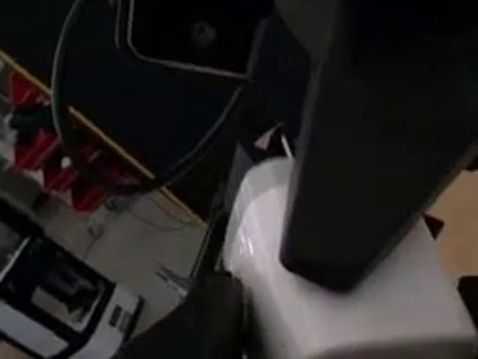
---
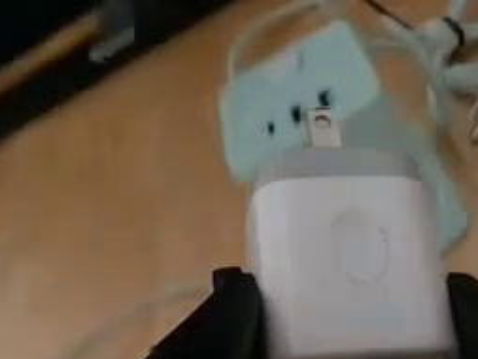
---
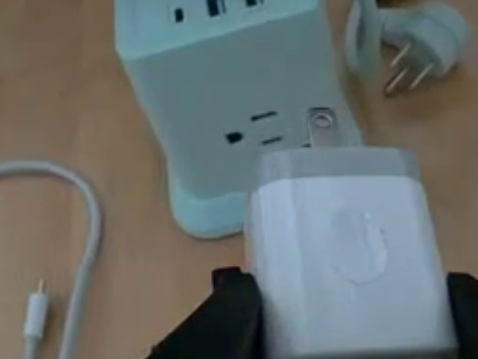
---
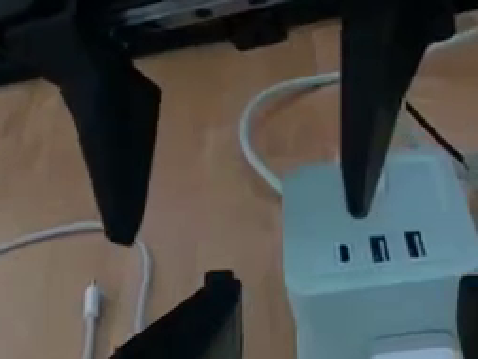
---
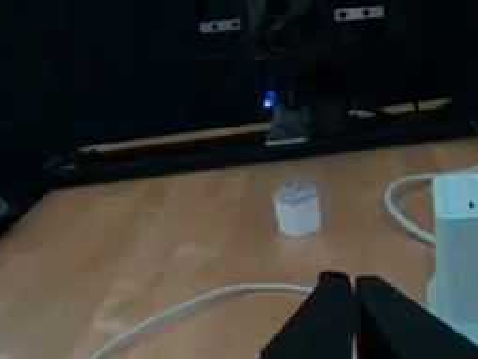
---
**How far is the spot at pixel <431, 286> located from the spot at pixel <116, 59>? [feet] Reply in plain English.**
In the real scene, the spot at pixel <431, 286> and the spot at pixel <116, 59> are separated by 3.3 feet, point to point.

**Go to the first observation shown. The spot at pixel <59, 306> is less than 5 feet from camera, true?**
No

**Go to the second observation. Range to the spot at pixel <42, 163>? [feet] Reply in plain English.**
In camera coordinates, the spot at pixel <42, 163> has a depth of 1.8 feet.

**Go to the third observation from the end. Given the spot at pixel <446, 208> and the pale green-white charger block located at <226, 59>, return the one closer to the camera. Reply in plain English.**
The spot at pixel <446, 208> and the pale green-white charger block located at <226, 59> differ in depth, and the closer of them is the pale green-white charger block located at <226, 59>.

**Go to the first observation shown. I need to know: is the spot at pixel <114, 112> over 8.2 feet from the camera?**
No

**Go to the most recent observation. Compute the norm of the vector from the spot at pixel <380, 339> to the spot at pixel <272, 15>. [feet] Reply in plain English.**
The estimated distance from the spot at pixel <272, 15> to the spot at pixel <380, 339> is 1.7 feet.

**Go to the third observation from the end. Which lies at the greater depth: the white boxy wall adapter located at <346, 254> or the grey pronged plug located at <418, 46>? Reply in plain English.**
Depth comparison of the white boxy wall adapter located at <346, 254> and the grey pronged plug located at <418, 46>: the farther is the grey pronged plug.

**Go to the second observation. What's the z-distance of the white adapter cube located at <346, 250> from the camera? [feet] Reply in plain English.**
Looking through the camera, the white adapter cube located at <346, 250> is about 0.3 feet away.

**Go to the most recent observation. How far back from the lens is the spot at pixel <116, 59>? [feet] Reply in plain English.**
From where the picture was taken, the spot at pixel <116, 59> is about 4.2 feet away.

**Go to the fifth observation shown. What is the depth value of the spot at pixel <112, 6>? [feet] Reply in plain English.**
The distance between the lens and the spot at pixel <112, 6> is 4.1 feet.

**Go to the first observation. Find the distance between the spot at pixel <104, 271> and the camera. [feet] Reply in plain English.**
The spot at pixel <104, 271> has a depth from the camera of 13.7 feet.

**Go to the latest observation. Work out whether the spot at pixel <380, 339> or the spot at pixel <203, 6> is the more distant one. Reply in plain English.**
In terms of distance to the camera, between the spot at pixel <380, 339> and the spot at pixel <203, 6> the larger belongs to the spot at pixel <203, 6>.

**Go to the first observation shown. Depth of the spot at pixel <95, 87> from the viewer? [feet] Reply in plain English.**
The scene depth at the spot at pixel <95, 87> is 4.8 feet.

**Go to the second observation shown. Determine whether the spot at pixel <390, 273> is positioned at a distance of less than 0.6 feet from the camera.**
Yes

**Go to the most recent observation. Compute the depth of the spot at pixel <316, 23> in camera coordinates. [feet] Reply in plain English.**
The spot at pixel <316, 23> lies at roughly 1.8 feet from the camera.

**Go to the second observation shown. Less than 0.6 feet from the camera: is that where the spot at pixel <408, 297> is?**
Yes

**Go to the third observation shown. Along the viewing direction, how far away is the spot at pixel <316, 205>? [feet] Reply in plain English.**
The camera is separated from the spot at pixel <316, 205> by 0.3 feet.

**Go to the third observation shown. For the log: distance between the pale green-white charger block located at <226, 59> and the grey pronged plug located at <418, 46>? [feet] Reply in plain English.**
Going straight from the pale green-white charger block located at <226, 59> to the grey pronged plug located at <418, 46> covers 0.4 feet.

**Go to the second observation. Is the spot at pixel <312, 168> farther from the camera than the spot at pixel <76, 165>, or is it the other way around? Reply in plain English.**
When the spot at pixel <312, 168> and the spot at pixel <76, 165> are compared by camera distance, the farther is the spot at pixel <76, 165>.

